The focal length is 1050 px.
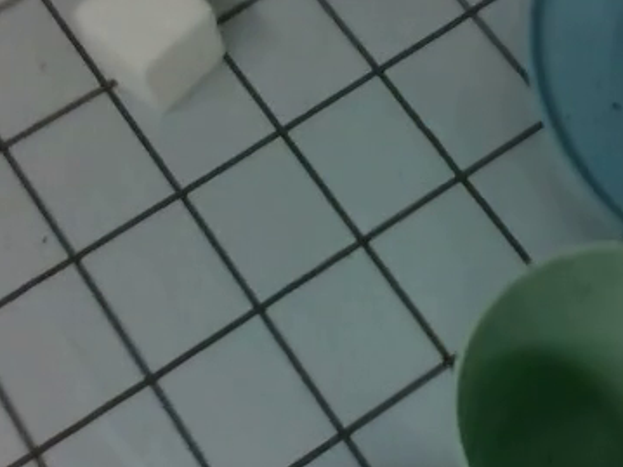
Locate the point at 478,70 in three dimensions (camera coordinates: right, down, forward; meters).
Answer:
(0.058, -0.057, 0.368)

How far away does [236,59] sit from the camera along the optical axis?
0.375 meters

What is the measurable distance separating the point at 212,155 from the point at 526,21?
0.117m

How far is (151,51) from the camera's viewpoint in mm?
370

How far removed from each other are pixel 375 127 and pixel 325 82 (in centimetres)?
2.5

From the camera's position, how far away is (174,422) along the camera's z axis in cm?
32.3

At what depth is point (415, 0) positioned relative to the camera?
38.2cm

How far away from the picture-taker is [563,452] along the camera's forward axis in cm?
31.6

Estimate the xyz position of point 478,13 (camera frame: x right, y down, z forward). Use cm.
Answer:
(5.9, -7.8, 37.7)

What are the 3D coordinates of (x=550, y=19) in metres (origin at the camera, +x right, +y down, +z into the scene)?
(0.084, -0.075, 0.374)

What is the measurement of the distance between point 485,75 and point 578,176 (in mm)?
50

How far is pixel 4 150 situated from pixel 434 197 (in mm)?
146

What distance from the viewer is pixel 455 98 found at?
1.197 ft

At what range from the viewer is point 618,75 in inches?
14.30

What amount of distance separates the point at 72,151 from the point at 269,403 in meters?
0.111

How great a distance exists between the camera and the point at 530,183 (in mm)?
350

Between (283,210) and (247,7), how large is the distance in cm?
8.1

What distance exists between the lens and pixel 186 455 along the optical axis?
1.044 ft
